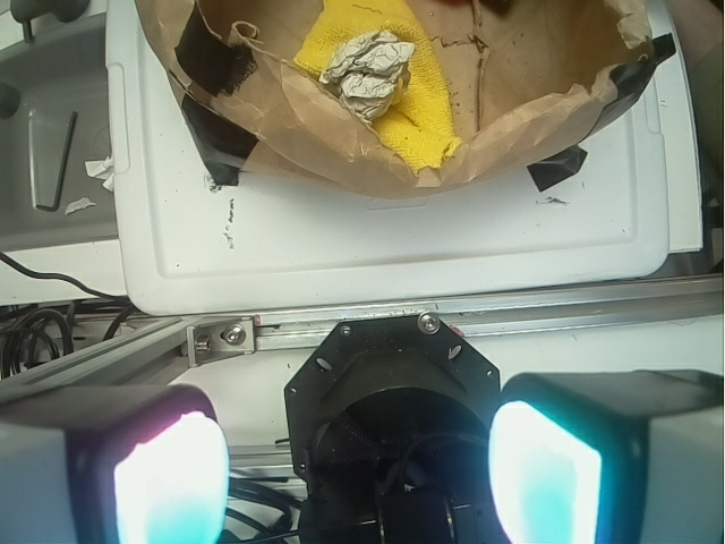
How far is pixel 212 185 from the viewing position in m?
0.265

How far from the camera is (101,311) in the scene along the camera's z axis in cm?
28.2

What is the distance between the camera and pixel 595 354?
0.259 meters

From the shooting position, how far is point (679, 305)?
0.259 m

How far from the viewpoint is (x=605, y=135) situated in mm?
258

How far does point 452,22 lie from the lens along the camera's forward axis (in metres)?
0.258

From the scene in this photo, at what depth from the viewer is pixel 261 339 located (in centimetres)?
26.5

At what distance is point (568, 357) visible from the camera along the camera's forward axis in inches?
10.21
